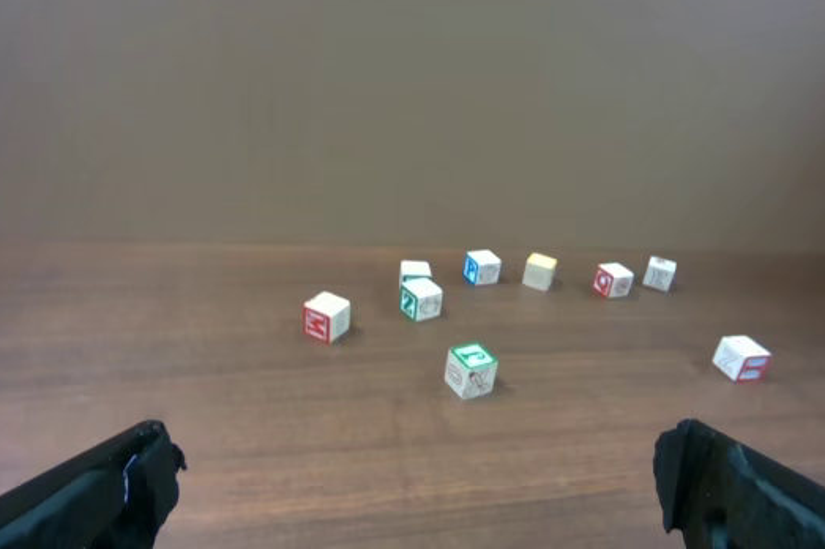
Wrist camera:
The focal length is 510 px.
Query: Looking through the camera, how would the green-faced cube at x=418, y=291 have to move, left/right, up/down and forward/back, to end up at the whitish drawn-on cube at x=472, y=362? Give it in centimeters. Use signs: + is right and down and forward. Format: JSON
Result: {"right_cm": 4.3, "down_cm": 5.1, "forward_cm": -9.2}
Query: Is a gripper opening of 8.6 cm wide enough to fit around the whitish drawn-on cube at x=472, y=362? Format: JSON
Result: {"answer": true}
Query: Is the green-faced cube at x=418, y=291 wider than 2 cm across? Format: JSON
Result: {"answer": true}
